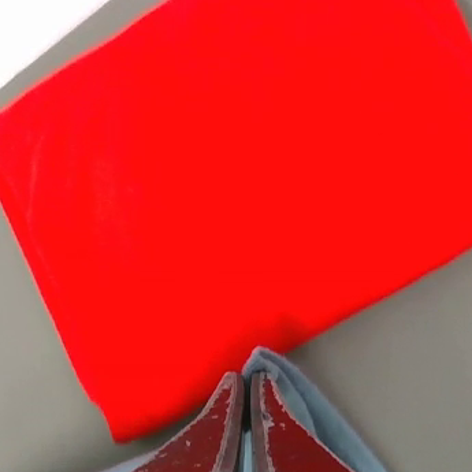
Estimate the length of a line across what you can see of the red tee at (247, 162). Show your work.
Real size ≈ 25.5 cm
Opposite edges: (37, 283), (471, 35)
Size in pixels = √((471 - 37)² + (283 - 35)²) = 500 px
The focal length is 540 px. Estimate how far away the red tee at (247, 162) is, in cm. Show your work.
Distance from the camera = focal length · real size / size in pixels = 540 · 25.5 / 500 = 27.5 cm
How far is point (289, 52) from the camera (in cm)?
27.3
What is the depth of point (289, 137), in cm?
26.7
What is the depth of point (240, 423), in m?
0.107
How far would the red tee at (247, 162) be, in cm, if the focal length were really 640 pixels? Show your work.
Distance from the camera = focal length · real size / size in pixels = 640 · 25.5 / 500 = 32.6 cm
